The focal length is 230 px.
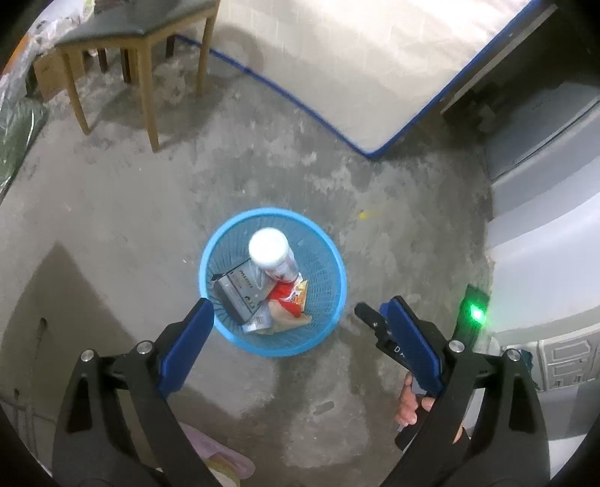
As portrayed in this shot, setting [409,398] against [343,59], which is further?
[343,59]

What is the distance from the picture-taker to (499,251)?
106.4cm

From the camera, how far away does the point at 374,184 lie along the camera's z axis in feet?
2.829

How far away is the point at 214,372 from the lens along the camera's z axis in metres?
0.458

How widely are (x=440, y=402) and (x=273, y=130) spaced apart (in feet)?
2.832

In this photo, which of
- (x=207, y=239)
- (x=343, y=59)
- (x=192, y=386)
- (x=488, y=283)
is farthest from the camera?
(x=488, y=283)

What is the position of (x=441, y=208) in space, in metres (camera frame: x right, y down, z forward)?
(0.707, -0.156, 1.014)

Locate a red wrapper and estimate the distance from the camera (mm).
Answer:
(286, 294), 472 mm

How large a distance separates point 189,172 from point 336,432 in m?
0.880

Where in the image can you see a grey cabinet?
(540, 130)

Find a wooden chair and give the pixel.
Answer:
(142, 45)

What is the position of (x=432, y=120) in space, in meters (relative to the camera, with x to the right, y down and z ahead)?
(1.031, -0.943, 1.438)

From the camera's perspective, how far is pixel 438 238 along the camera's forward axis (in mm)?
916

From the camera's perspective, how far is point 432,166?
44.49 inches

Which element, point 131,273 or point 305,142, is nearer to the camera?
point 131,273

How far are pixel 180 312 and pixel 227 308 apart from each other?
233 mm

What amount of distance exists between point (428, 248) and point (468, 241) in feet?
1.434

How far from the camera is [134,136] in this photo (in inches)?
22.17

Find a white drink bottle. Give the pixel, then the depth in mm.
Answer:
[270,252], 313 mm

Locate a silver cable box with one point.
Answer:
(237, 290)

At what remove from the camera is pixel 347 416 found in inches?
20.47

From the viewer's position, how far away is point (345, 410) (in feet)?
1.724

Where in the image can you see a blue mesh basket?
[330,270]
